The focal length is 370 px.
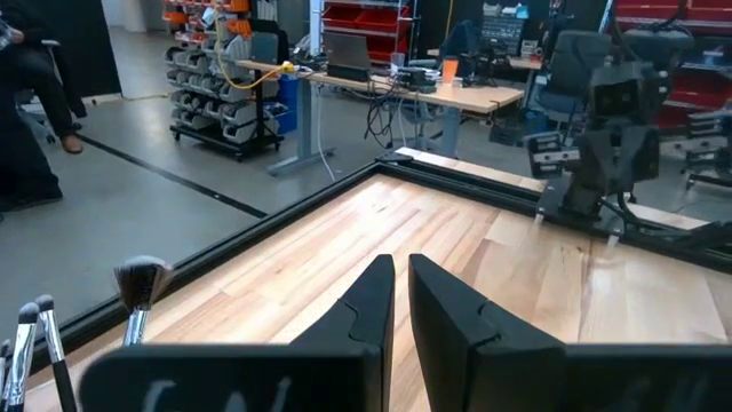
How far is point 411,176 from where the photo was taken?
2.308 feet

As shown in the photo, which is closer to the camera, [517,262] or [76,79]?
[517,262]

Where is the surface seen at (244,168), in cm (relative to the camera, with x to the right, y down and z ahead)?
(-93.3, -30.1, 276.1)

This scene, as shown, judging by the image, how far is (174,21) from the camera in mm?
2906

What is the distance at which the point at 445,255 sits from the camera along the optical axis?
1.626 feet

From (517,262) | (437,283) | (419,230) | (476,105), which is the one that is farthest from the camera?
(476,105)

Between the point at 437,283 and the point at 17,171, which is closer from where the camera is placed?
the point at 437,283

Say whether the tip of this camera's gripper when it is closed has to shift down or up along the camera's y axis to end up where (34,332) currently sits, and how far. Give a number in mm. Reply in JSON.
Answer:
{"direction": "down", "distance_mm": 49}

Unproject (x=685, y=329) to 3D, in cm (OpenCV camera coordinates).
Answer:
(34.4, 13.0, 39.8)

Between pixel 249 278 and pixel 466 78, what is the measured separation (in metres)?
2.057

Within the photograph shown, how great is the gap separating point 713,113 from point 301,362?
1.608 feet

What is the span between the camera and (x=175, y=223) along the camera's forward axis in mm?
2032

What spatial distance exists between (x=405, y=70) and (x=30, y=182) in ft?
7.266

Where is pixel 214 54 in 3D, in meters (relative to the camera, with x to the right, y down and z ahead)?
(-1.076, -1.077, 2.559)

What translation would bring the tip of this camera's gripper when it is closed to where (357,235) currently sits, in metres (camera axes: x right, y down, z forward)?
(-0.027, 0.018, 0.416)

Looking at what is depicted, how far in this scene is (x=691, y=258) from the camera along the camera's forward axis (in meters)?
0.512

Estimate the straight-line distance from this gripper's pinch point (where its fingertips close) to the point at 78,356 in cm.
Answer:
35.1

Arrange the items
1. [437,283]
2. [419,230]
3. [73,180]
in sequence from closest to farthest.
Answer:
1. [437,283]
2. [419,230]
3. [73,180]

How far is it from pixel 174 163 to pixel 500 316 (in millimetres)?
3087

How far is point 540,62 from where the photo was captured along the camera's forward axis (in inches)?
127.87

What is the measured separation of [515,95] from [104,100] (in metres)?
4.113

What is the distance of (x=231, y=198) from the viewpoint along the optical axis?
2.338 meters

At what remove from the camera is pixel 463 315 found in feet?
0.227

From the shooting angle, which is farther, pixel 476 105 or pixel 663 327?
pixel 476 105

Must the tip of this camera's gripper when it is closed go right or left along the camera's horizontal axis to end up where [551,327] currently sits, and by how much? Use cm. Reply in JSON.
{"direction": "right", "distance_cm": 18.3}

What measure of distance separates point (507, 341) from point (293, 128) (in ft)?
11.377

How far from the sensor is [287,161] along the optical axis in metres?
2.808
